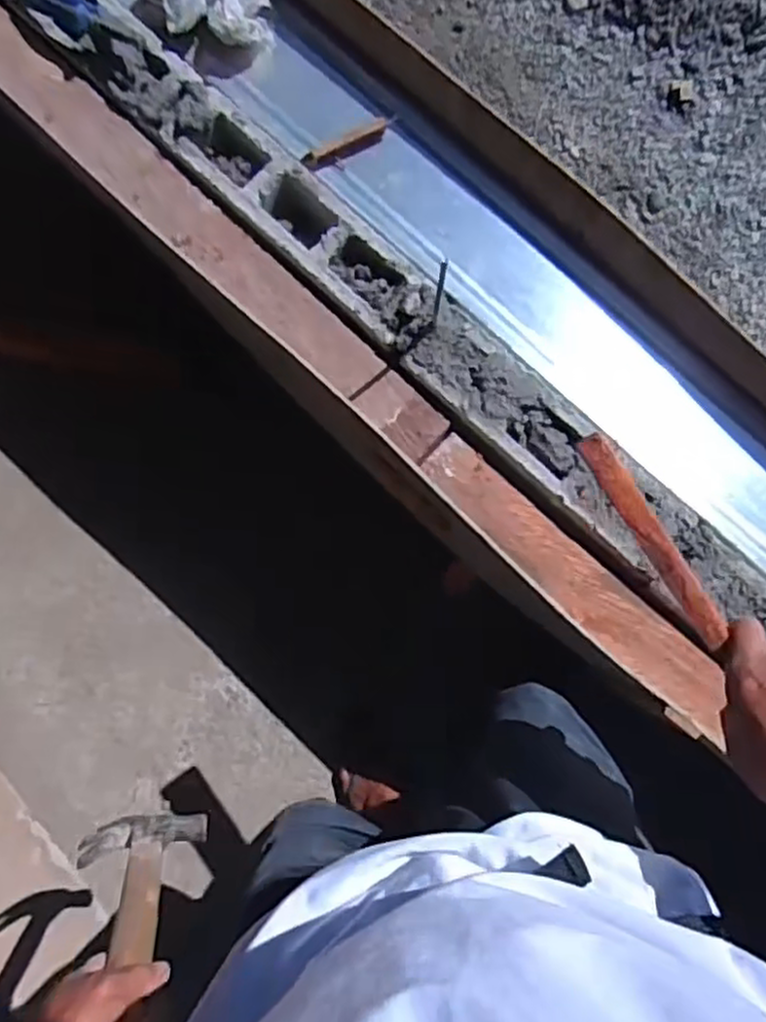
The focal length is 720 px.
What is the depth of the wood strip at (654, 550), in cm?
47.7
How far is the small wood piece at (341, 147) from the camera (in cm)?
87.6
